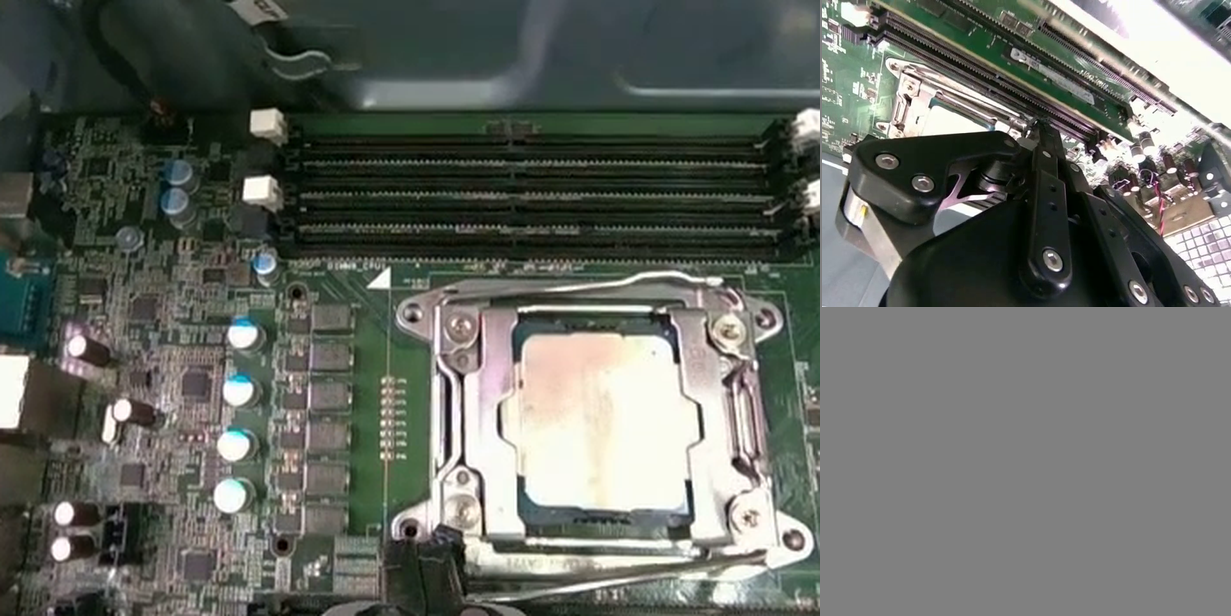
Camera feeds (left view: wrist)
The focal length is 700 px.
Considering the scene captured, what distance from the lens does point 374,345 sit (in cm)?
18.9

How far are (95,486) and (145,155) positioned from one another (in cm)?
9.7

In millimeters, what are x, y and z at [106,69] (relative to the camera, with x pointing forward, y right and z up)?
(173, -78, 61)

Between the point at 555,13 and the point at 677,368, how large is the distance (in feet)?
0.31

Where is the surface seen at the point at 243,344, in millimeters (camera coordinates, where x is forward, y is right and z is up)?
(181, -44, -10)

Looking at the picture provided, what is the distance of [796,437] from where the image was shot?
0.18 m

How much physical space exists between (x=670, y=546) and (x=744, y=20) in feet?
0.43

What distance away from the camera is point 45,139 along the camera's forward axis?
0.674ft

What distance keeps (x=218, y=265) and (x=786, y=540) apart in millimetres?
165

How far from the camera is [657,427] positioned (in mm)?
176

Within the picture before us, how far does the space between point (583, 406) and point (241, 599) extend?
0.10 metres

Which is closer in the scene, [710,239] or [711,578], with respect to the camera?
[711,578]

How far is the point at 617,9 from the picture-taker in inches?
6.66

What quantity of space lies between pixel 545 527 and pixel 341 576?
0.05 meters

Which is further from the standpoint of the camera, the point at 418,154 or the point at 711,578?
the point at 418,154

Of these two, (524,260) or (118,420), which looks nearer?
(118,420)

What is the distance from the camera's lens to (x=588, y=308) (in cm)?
18.5

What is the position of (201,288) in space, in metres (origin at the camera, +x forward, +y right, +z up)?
(0.194, -0.059, 0.005)

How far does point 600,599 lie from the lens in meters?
0.17

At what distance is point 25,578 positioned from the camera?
6.76 inches

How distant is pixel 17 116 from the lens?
194 millimetres
